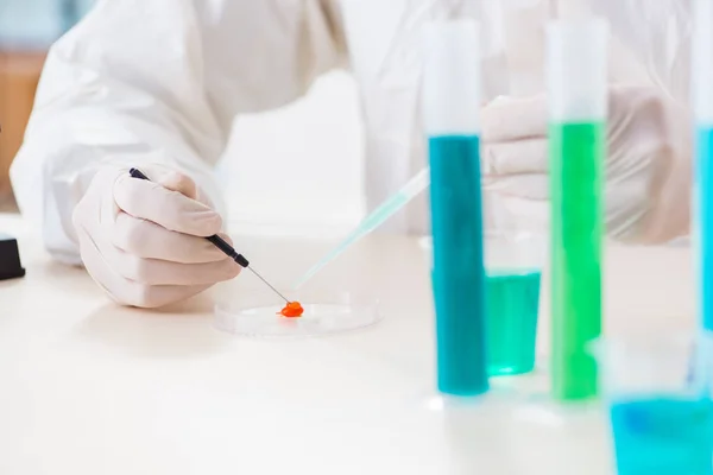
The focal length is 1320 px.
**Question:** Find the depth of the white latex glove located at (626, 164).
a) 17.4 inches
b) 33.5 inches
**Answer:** b

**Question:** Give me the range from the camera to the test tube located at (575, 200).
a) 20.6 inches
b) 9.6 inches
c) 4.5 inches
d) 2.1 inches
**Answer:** a

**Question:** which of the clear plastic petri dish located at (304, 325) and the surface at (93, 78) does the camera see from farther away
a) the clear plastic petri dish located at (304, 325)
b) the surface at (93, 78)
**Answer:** b

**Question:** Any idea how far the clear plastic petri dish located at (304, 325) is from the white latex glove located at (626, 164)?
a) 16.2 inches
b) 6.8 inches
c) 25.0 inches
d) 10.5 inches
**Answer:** d

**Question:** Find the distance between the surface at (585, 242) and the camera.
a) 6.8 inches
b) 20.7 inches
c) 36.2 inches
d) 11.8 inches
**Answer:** b

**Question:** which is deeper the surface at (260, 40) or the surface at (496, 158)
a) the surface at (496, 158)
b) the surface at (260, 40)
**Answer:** b

